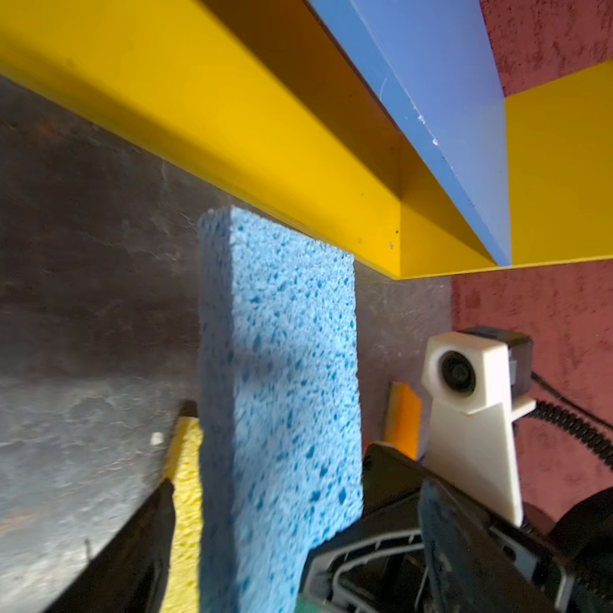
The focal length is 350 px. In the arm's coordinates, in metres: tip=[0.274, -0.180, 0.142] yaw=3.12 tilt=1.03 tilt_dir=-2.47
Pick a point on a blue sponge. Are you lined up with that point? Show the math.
Blue sponge: at (278, 407)
Going straight down, the gripper lands at: (270, 495)
Offset right in the picture ≈ 0.003 m
Offset up in the picture ≈ 0.023 m
Picture right, in the arm's axes = (cos(yaw), sin(yaw)) = (cos(3.12), sin(3.12)) = (-1.000, 0.022)
Picture up, in the arm's axes = (-sin(yaw), cos(yaw)) = (-0.022, -1.000)
Move = offset right × picture right + offset up × picture up = 0.003 × (-1.000, 0.022) + 0.023 × (-0.022, -1.000) = (-0.004, -0.023) m
Goal = tip + move = (0.274, -0.180) + (-0.004, -0.023) = (0.270, -0.203) m
Distance to move = √((-0.004)² + (-0.023)²) = 0.023 m
Lined up (within 0.02 m)? 0.023 ≥ 0.02, so no
